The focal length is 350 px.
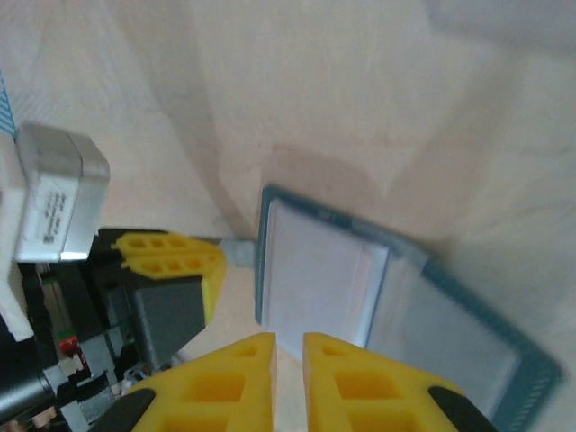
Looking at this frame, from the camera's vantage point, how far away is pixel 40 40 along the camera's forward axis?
34.6cm

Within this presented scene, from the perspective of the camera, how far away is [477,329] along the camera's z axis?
0.128m

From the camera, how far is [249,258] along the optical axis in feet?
0.779

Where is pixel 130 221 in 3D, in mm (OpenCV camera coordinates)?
(-147, 4, 340)

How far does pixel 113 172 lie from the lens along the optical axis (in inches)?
13.05

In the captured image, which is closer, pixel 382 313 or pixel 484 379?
pixel 484 379

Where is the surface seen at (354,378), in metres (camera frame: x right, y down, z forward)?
(0.014, 0.032, 0.070)

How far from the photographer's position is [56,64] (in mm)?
340

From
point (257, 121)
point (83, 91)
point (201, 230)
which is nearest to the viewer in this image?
point (257, 121)

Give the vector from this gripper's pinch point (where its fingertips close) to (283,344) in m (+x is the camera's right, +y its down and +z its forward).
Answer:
(-0.001, 0.046, 0.131)

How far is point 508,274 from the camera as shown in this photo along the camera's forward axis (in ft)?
0.446

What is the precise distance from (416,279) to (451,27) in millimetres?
96

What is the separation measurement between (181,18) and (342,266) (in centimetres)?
17.2

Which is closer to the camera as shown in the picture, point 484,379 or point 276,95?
point 484,379

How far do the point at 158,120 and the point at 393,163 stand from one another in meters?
0.180

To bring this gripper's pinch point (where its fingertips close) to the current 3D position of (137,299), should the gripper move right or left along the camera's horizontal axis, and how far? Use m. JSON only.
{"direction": "left", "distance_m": 0.068}

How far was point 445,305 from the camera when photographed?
0.451ft

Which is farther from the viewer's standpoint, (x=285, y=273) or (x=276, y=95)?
(x=285, y=273)

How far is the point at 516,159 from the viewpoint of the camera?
0.123 metres

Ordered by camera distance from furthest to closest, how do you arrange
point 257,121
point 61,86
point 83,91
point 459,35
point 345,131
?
1. point 61,86
2. point 83,91
3. point 257,121
4. point 345,131
5. point 459,35

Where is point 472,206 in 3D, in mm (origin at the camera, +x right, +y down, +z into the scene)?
(74, -4, 137)

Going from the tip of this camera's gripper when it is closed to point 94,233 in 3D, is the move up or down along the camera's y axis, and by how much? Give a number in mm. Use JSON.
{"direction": "up", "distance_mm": 29}

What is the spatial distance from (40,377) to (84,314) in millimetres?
31

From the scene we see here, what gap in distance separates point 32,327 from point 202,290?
0.240ft

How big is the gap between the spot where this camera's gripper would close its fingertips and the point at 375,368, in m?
0.029

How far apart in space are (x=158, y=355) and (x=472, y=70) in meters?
0.189

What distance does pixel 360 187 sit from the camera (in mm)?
167
